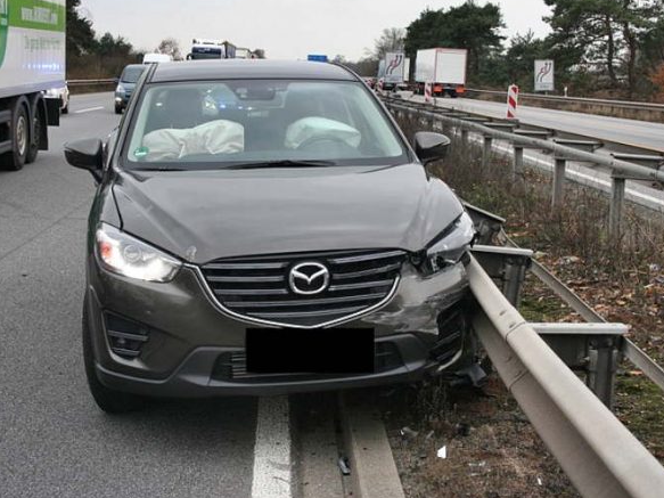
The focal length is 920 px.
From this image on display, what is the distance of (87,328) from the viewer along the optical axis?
429cm

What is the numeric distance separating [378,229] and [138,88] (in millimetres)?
2490

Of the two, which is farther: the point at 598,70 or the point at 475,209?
the point at 598,70

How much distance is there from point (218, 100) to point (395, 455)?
2.69 meters

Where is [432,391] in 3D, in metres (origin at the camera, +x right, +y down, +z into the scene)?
(0.48, 0.68, 4.35)

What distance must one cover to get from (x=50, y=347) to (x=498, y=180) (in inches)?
247

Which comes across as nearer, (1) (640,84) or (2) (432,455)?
(2) (432,455)

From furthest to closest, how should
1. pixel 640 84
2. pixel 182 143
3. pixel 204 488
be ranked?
pixel 640 84 > pixel 182 143 > pixel 204 488

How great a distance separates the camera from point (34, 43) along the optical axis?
49.8 feet

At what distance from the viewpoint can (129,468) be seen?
3957 mm

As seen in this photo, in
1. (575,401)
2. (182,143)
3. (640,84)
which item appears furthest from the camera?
(640,84)

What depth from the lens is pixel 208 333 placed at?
12.5 ft

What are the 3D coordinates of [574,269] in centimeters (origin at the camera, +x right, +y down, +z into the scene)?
(183, 16, 688)

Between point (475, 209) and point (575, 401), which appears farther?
point (475, 209)

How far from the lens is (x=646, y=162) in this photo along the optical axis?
24.1ft

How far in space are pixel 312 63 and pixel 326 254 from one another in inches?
118

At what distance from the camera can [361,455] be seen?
3875 millimetres

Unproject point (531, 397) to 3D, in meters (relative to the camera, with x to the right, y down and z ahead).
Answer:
(0.71, 0.53, 3.26)

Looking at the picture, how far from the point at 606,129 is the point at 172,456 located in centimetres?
2827

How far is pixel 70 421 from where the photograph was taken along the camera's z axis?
447cm

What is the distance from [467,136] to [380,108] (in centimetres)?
682

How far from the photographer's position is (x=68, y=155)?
5382 millimetres

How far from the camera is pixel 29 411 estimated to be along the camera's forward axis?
180 inches
